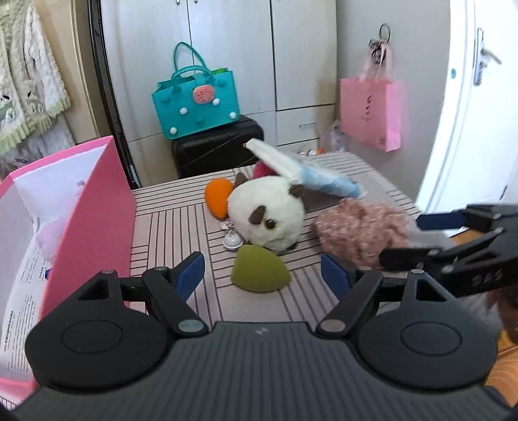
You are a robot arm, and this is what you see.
How far does the camera sit from the white plush at 265,217 in centimeters? Roughly is fine.
Answer: roughly 21 centimeters
Using depth, how far is the small bell charm at 230,241 from the white plush at 265,217 in centimeters? Roughly is fine.
Answer: roughly 5 centimeters
Camera-to-blue-white tissue pack at 311,172 range in centimeters? Roughly is fine.
Answer: roughly 23 centimeters
How about the green sponge at 259,275, does it exceed 12 centimeters across?
Answer: no
How far do you reckon the pink paper bag at 372,113 is from the crumpled pink floral cloth at 359,233 in centimeters? Roughly is fine.
Answer: roughly 79 centimeters
Which is nearer to the camera, would you say: the crumpled pink floral cloth at 359,233 or the black suitcase at 217,146?
Answer: the crumpled pink floral cloth
